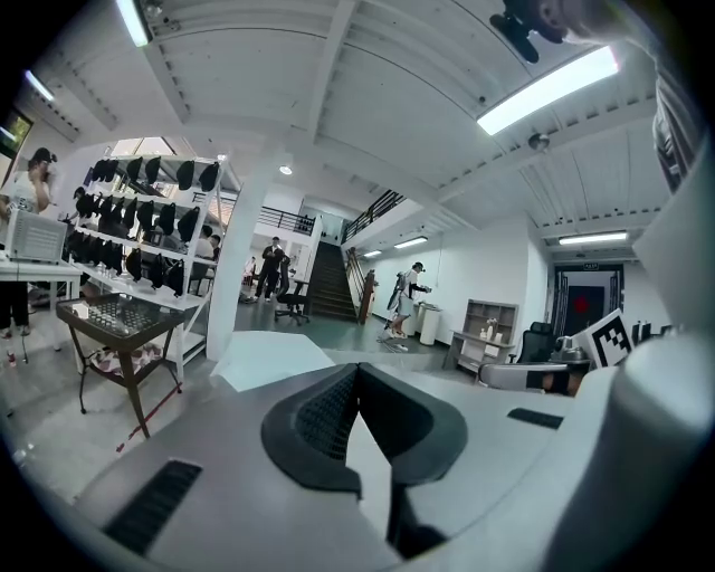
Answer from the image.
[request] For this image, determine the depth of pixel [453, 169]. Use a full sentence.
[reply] Pixel [453, 169] has a depth from the camera of 6.2 feet.
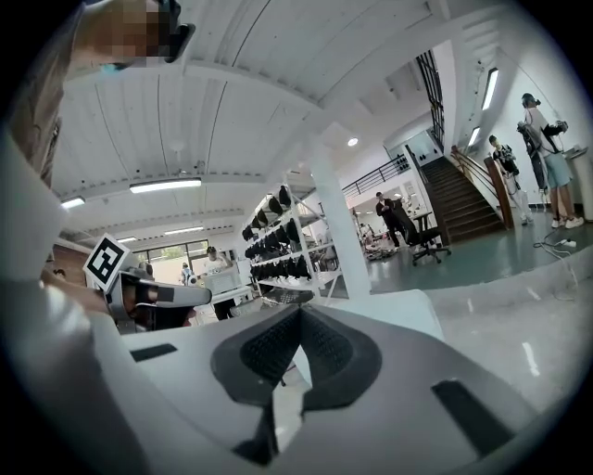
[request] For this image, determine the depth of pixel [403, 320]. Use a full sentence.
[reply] Pixel [403, 320] has a depth from the camera of 1.4 feet.
